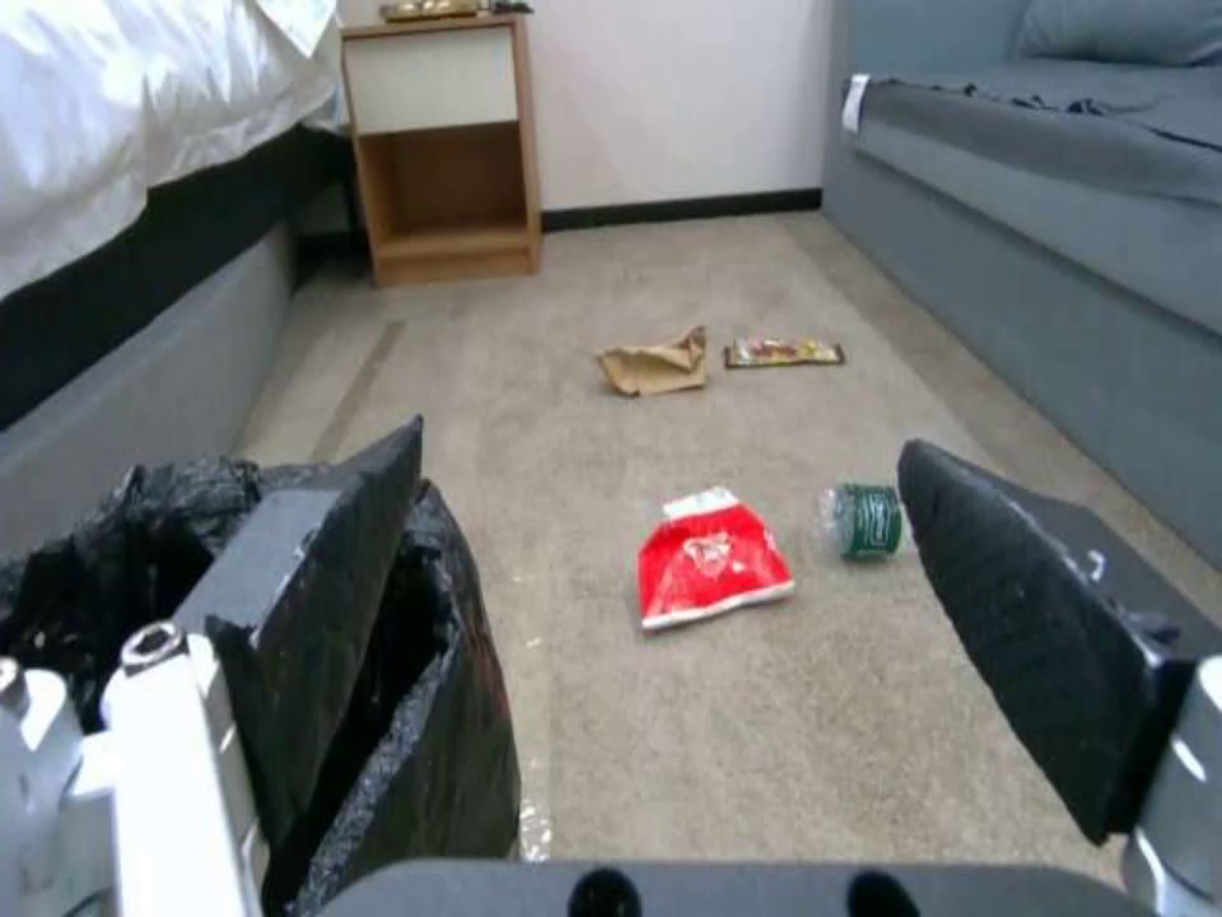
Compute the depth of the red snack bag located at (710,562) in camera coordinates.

Somewhere near 0.670 meters.

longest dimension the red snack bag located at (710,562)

It comes to about 0.154 meters.

